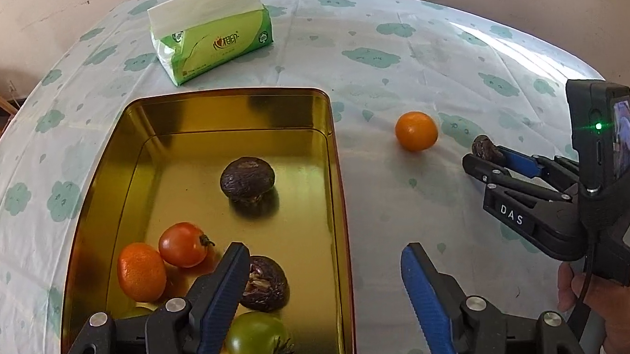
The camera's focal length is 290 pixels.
From one position equally far from both, which of the orange seen at [140, 269] or the green tissue pack would still fit entirely in the frame at a tighter zoom?

the orange

Subtracting the camera distance of the orange seen at [140, 269] from that of the green tissue pack, is the result negative or positive?

positive

Which vertical edge of the picture, right or left, is furthest from the green tissue pack?

right

Suppose the frame gets spun around a half turn. Would the dark brown fruit seen at [246, 177] then be to the right or left of the orange seen at [140, 269]?

left

If an ultrasonic sensor beside the lens pinged both, which echo would return first: the green tissue pack or the orange seen at [140, 269]?

the orange

If someone claimed the orange seen at [140, 269] is smaller than the green tissue pack, would they be in error?

no

